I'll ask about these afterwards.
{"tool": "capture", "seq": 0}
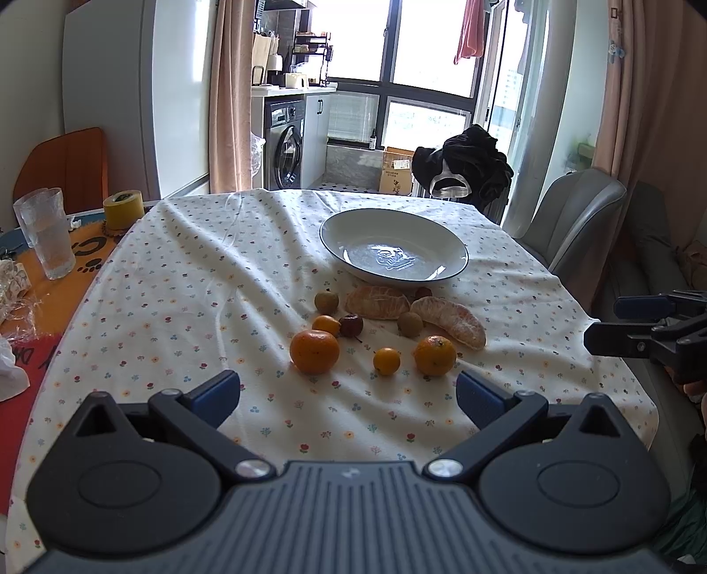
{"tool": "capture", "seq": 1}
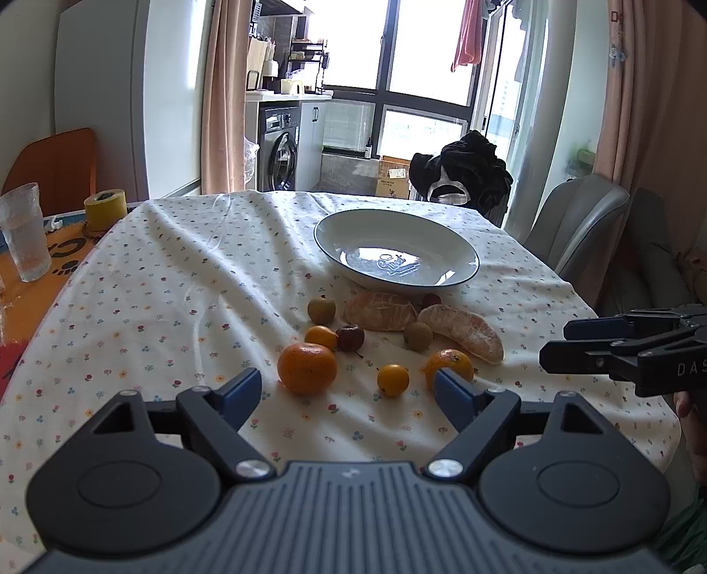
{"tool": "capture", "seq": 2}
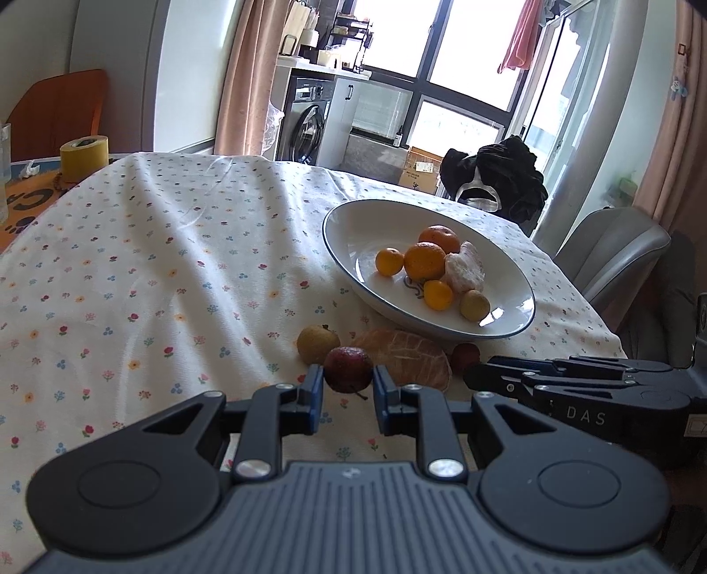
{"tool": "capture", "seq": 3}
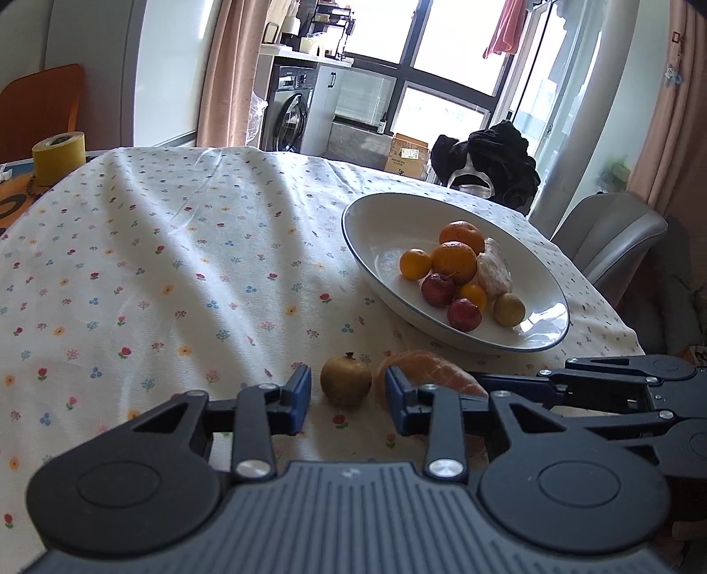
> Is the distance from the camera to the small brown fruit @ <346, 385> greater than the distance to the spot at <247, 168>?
Nope
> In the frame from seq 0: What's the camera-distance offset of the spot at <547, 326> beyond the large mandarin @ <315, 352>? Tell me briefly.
Just about 105 millimeters.
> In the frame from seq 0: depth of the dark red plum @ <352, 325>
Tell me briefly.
Somewhere near 330 millimeters.
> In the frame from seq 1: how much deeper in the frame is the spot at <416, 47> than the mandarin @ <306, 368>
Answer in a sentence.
The spot at <416, 47> is 1949 millimeters farther back.
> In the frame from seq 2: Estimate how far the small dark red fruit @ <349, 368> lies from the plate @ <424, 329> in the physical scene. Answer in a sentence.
I'd say 90 millimeters.
